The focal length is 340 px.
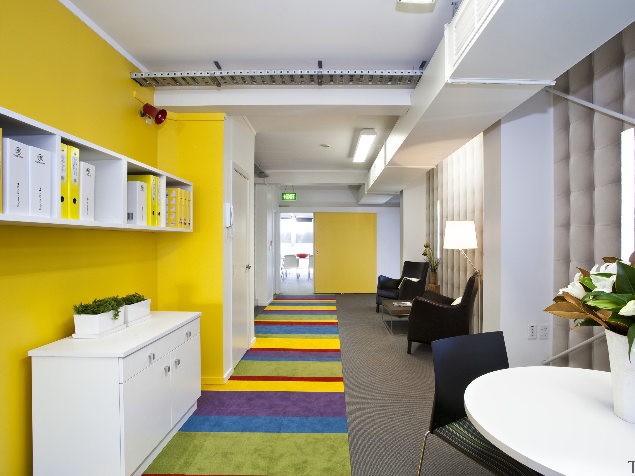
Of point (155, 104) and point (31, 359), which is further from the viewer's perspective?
point (155, 104)

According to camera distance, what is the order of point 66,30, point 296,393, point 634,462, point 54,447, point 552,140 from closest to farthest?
point 634,462 → point 54,447 → point 66,30 → point 552,140 → point 296,393

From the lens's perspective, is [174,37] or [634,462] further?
[174,37]

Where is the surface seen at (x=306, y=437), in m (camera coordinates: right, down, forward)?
(-0.07, 1.37, 2.29)

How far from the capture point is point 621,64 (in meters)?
1.89

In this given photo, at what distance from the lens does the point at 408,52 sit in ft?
8.34

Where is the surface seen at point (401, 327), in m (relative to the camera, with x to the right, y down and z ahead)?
(1.34, 1.42, 5.27)

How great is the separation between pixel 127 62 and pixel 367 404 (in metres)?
3.36

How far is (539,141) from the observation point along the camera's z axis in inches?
101

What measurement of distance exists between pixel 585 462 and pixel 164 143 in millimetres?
3481

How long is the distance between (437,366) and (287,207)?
7.49 metres

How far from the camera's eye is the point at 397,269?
9165 mm

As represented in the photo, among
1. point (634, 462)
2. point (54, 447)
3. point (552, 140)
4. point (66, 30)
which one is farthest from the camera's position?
point (552, 140)

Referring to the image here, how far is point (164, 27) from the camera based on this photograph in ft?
7.66

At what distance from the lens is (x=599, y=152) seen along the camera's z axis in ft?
6.78

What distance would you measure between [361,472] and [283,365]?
6.06 ft

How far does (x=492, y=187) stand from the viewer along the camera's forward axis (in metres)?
2.72

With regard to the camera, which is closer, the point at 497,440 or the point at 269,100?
the point at 497,440

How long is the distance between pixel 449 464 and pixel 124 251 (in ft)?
8.74

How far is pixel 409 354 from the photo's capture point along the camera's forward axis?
398 centimetres

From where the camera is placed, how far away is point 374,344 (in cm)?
440

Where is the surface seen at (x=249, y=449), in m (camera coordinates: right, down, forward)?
(-0.43, 1.36, 2.18)

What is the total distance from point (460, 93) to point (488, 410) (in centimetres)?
187
